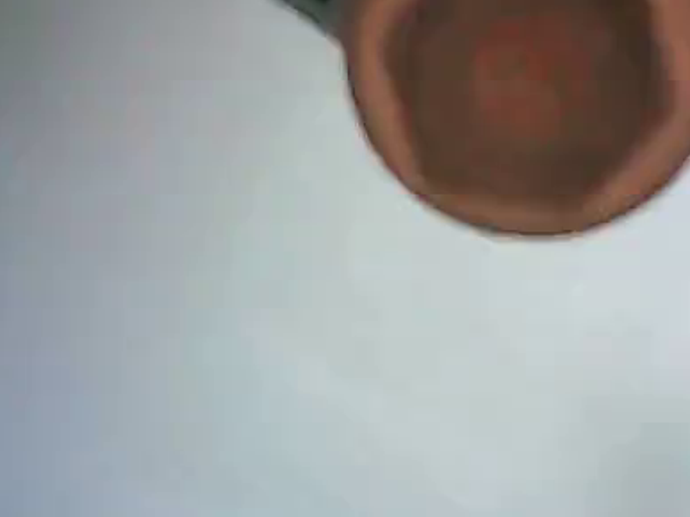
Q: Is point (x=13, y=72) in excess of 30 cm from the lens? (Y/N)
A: N
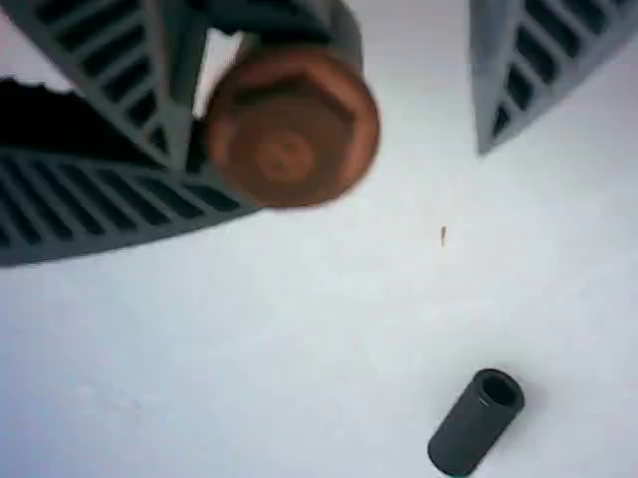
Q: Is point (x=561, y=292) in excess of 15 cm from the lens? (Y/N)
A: Y
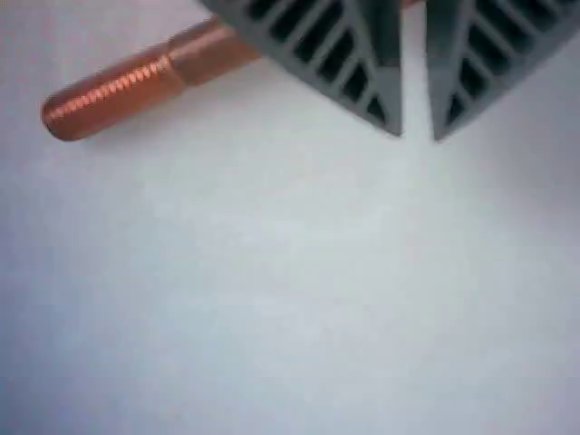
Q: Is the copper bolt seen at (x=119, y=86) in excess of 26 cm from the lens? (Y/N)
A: N
